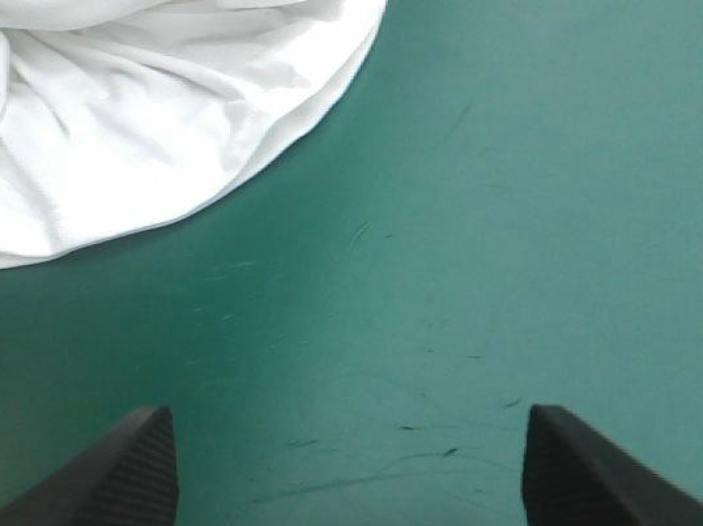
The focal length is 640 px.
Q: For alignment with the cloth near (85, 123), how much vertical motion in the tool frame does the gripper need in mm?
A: up by 33mm
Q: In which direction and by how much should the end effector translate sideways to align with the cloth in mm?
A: left by 131mm
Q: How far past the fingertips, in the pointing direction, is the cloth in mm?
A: ~235mm
